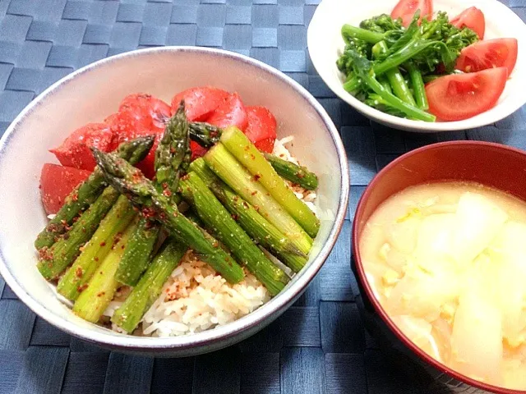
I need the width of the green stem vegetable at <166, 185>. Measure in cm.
1.2cm
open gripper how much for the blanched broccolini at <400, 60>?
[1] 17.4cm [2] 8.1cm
[2] 8.1cm
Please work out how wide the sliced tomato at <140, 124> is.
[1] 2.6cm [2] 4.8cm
[1] 2.6cm
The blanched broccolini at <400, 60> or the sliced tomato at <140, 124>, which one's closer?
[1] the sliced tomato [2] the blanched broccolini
[1] the sliced tomato
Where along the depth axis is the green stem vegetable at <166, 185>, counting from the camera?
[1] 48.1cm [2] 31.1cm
[2] 31.1cm
